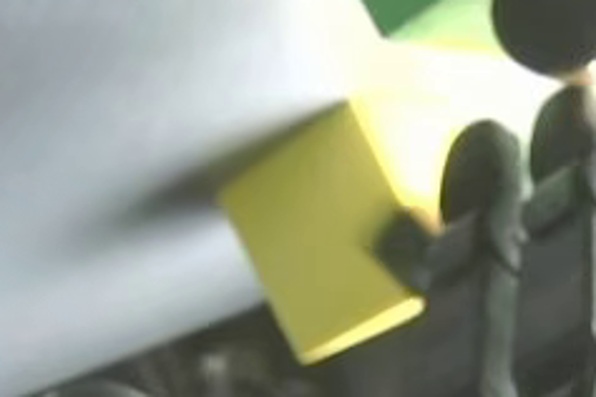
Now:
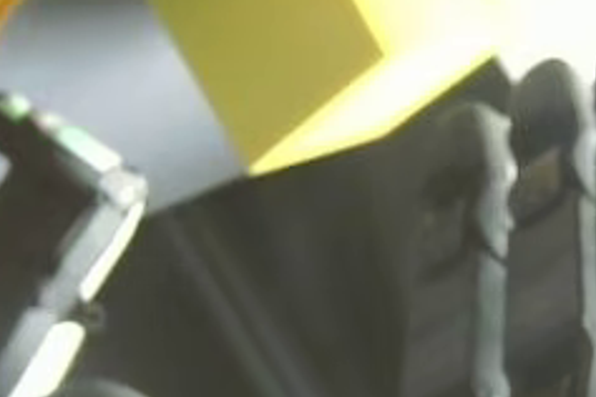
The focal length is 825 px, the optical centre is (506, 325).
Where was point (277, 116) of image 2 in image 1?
[331, 322]
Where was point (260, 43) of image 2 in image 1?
[321, 260]
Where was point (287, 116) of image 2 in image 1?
[338, 320]
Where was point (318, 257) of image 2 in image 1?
out of view
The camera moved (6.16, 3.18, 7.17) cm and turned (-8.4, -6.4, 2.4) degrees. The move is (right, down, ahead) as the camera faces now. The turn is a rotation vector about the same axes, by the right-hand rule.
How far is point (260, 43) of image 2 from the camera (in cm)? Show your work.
Same point in image 1: (321, 260)
Lens distortion: small
Without the rotation = (321, 260) rotated by (8.4, 6.4, -2.4) degrees = (408, 144)
Shift in x = 408 - 260 = 148 px
Pixels from centre = 408 - 506 = -98 px
Depth = (focal length · move right - pixels from centre · move ahead) / shift = (825 · 6.16 - (-98) · 7.17) / 148 = (5082 - (-702.66)) / 148 = 5784.66 / 148 = 39.1 cm
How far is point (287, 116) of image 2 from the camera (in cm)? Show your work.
Same point in image 1: (338, 320)
Lens distortion: small
Without the rotation = (338, 320) rotated by (8.4, 6.4, -2.4) degrees = (428, 204)
Shift in x = 428 - 287 = 141 px
Pixels from centre = 428 - 506 = -78 px
Depth = (focal length · move right - pixels from centre · move ahead) / shift = (825 · 6.16 - (-78) · 7.17) / 141 = (5082 - (-559.26)) / 141 = 5641.26 / 141 = 40.0 cm
